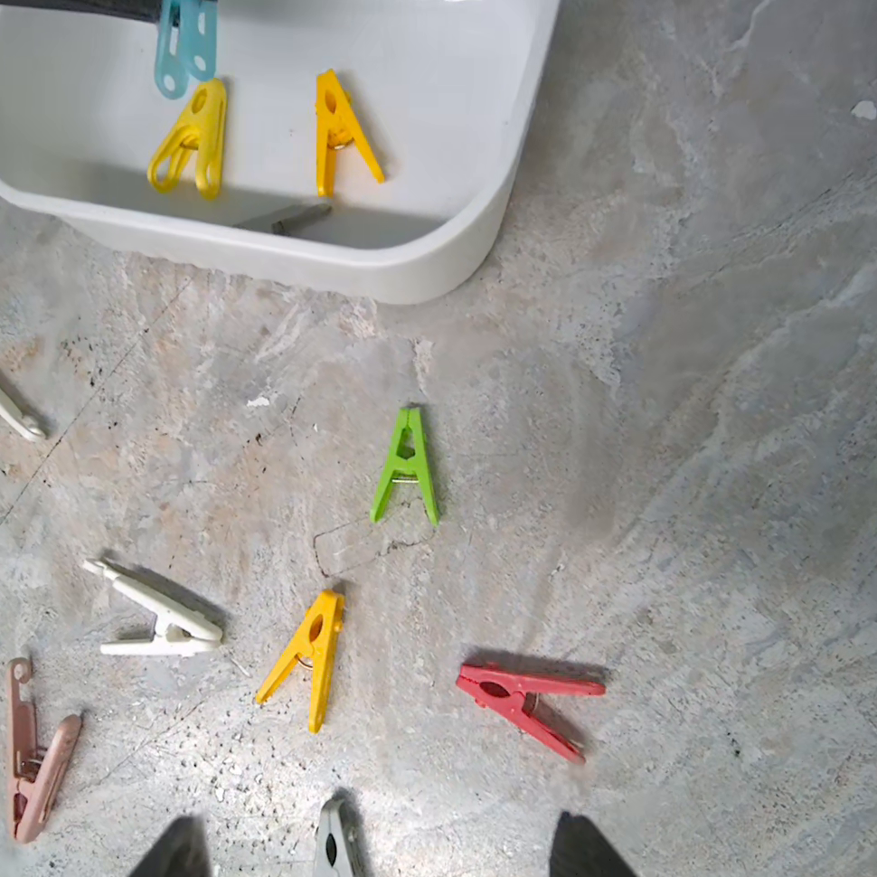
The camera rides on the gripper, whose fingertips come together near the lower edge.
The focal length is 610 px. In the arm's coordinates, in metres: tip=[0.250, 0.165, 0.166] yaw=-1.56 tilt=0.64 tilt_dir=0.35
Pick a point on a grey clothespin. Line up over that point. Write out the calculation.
Grey clothespin: at (335, 844)
Where the gripper would land: (461, 694)
Offset right in the image ≈ -0.055 m
Offset up in the image ≈ -0.061 m
Image right, in the arm's axes = (cos(yaw), sin(yaw)) = (cos(-1.56), sin(-1.56)) = (0.011, -1.000)
Image up, in the arm's axes = (-sin(yaw), cos(yaw)) = (1.000, 0.011)
Move = offset right × image right + offset up × image up = -0.055 × (0.011, -1.000) + (-0.061) × (1.000, 0.011) = (-0.062, 0.054) m
Goal = tip + move = (0.250, 0.165) + (-0.062, 0.054) = (0.188, 0.219) m
Length of the move = √((-0.062)² + 0.054²) = 0.082 m
Lined up before moving (within 0.02 m)? 0.082 ≥ 0.02, so no
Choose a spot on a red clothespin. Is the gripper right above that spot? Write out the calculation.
Red clothespin: at (504, 690)
Where the gripper would land: (461, 694)
Offset right in the image ≈ 0.017 m
Offset up in the image ≈ 0.002 m
Image right, in the arm's axes = (cos(yaw), sin(yaw)) = (cos(-1.56), sin(-1.56)) = (0.011, -1.000)
Image up, in the arm's axes = (-sin(yaw), cos(yaw)) = (1.000, 0.011)
Move = offset right × image right + offset up × image up = 0.017 × (0.011, -1.000) + 0.002 × (1.000, 0.011) = (0.002, -0.017) m
Goal = tip + move = (0.250, 0.165) + (0.002, -0.017) = (0.252, 0.148) m
Length of the move = √(0.002² + (-0.017)²) = 0.017 m
Lined up (within 0.02 m)? 0.017 < 0.02, so yes
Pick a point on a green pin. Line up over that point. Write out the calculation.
Green pin: at (408, 457)
Where the gripper would land: (461, 694)
Offset right in the image ≈ -0.023 m
Offset up in the image ≈ 0.093 m
Image right, in the arm's axes = (cos(yaw), sin(yaw)) = (cos(-1.56), sin(-1.56)) = (0.011, -1.000)
Image up, in the arm's axes = (-sin(yaw), cos(yaw)) = (1.000, 0.011)
Move = offset right × image right + offset up × image up = -0.023 × (0.011, -1.000) + 0.093 × (1.000, 0.011) = (0.093, 0.024) m
Goal = tip + move = (0.250, 0.165) + (0.093, 0.024) = (0.343, 0.189) m
Length of the move = √(0.093² + 0.024²) = 0.096 m
Lined up before moving (within 0.02 m)? 0.096 ≥ 0.02, so no
